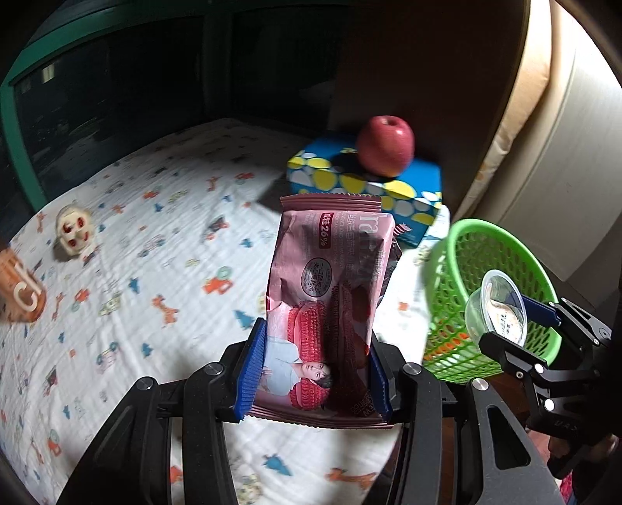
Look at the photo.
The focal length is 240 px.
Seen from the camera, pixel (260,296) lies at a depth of 28 cm.
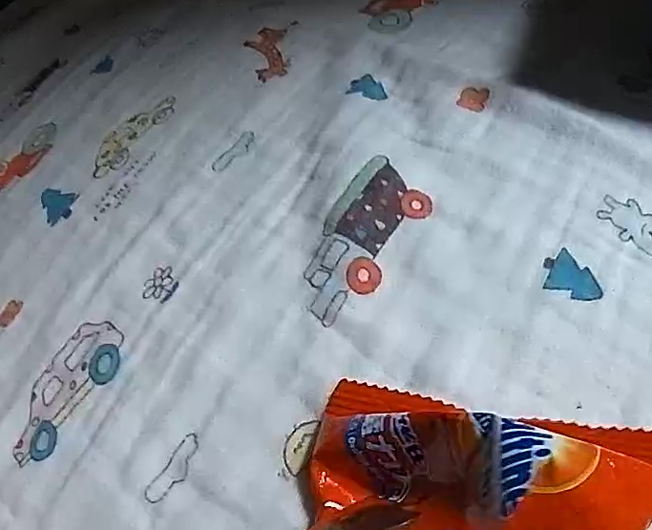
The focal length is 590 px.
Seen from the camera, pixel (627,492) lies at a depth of 9 cm.
